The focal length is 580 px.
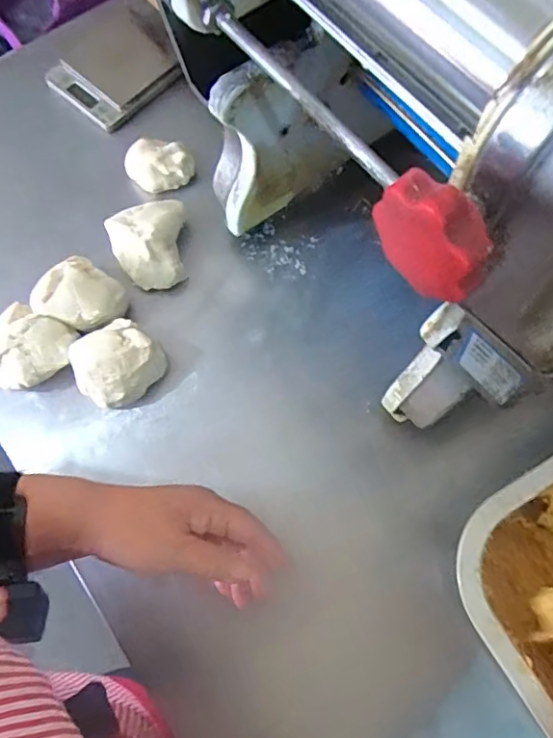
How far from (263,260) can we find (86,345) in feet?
0.596

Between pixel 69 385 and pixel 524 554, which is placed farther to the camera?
pixel 69 385

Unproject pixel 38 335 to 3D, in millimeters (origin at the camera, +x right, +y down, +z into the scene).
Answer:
(-202, -28, 488)

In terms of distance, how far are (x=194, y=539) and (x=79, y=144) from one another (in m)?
0.458

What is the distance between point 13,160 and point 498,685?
26.84 inches

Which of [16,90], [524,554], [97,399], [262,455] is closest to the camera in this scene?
[524,554]

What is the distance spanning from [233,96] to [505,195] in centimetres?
25.8

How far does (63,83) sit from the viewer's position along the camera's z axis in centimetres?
61.9

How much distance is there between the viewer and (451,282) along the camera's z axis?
187 mm

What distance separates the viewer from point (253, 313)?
530 mm

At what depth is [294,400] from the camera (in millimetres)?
519

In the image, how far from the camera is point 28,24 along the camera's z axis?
2.646ft

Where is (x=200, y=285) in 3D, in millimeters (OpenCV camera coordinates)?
(-71, -79, 545)

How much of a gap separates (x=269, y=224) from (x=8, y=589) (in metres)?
0.383

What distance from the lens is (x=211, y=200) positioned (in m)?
0.575

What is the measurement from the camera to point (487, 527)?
31.8 centimetres

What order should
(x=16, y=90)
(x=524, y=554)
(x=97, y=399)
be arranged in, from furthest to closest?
1. (x=16, y=90)
2. (x=97, y=399)
3. (x=524, y=554)

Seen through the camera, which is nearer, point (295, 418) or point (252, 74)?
point (252, 74)

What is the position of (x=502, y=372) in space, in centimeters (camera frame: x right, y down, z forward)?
(10.8, 0.2, 27.5)

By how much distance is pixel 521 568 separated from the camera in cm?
38.5

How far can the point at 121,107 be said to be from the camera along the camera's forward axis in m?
0.603

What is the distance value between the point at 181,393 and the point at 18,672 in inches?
10.63

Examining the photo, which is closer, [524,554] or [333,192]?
[524,554]
